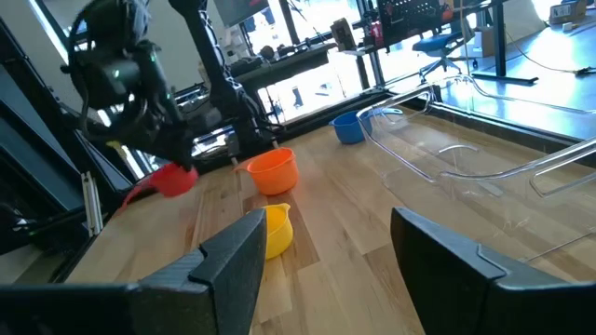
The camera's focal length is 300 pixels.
1. How far apart are the fingertips and the yellow cup seen at x=280, y=232 (millimeters)? Just the number.
268
